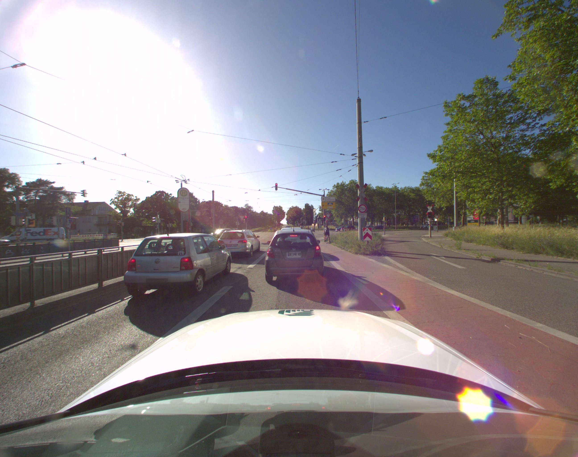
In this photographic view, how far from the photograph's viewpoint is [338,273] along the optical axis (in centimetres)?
734

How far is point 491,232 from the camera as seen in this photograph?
50.3 ft

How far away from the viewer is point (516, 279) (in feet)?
20.7

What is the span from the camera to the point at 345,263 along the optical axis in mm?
9218

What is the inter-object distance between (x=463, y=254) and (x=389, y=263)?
572 cm

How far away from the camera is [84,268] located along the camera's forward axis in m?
5.24

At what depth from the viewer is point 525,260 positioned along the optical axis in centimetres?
882

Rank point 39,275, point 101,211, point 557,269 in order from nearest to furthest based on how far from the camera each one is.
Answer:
point 39,275
point 557,269
point 101,211

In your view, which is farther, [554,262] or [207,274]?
[554,262]

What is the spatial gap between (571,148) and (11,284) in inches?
808

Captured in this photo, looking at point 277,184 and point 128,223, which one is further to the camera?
point 128,223

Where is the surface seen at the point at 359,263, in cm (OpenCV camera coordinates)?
(285, 153, 929)

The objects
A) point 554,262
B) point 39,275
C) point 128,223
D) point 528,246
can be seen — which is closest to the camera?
point 39,275

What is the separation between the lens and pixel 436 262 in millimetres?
9171

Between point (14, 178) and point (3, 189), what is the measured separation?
3869 millimetres

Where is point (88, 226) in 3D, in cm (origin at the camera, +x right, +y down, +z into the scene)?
(-6118, -11, 6460)

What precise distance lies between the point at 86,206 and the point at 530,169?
4424 inches

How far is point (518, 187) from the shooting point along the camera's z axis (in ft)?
58.2

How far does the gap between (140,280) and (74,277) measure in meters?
1.68

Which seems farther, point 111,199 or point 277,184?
point 111,199

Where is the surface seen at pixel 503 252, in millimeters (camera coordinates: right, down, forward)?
(10769, 1290, 11060)

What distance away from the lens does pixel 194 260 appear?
497 centimetres

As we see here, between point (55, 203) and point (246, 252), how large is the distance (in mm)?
83810
